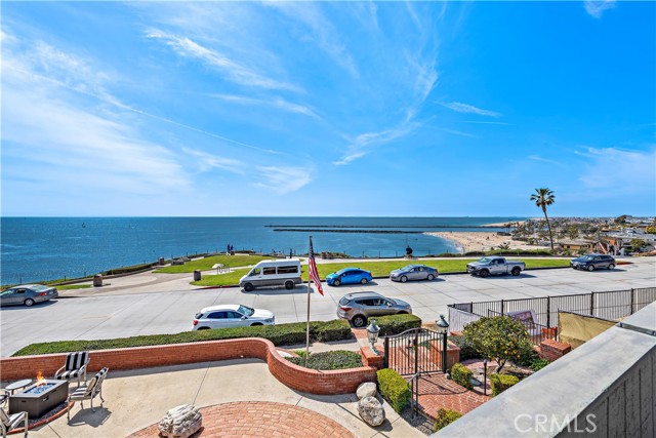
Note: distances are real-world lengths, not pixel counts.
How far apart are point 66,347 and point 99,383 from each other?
381 centimetres

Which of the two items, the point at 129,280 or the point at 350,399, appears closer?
the point at 350,399

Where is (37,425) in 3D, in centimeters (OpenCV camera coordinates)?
(-694, 492, 748)

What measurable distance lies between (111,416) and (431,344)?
9.07 m

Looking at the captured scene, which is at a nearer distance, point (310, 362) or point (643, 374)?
point (643, 374)

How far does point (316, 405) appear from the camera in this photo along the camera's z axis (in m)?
8.12

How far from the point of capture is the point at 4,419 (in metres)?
6.73

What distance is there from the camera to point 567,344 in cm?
1012

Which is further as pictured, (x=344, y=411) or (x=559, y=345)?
(x=559, y=345)

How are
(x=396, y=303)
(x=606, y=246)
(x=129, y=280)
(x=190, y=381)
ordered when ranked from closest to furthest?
1. (x=190, y=381)
2. (x=396, y=303)
3. (x=129, y=280)
4. (x=606, y=246)

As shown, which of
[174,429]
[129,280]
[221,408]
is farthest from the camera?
[129,280]

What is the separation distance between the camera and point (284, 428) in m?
7.19

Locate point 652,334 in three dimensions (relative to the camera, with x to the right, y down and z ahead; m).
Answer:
(2.80, 1.00, 2.71)

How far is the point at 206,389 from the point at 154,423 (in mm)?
1555

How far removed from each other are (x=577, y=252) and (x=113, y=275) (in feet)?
186

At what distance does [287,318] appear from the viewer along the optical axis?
15961mm

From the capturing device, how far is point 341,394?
863 cm

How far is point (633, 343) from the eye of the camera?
2.60m

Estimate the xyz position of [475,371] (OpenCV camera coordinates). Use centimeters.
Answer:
(461, 478, 981)

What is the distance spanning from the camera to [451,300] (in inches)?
738

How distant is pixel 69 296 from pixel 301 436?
23.0 m

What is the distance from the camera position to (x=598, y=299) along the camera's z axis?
1684 cm

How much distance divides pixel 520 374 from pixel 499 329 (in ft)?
5.57
